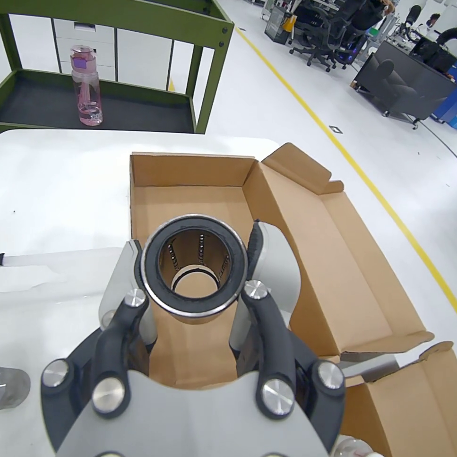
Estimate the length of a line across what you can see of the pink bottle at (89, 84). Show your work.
Real span ≈ 7.4 cm
Opposite edges: (75, 87), (99, 83)
Span in pixels = sqrt((99 - 75)^2 + (87 - 83)^2) = 24 px
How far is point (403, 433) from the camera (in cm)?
22.1
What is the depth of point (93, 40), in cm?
135.1
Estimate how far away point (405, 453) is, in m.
0.206
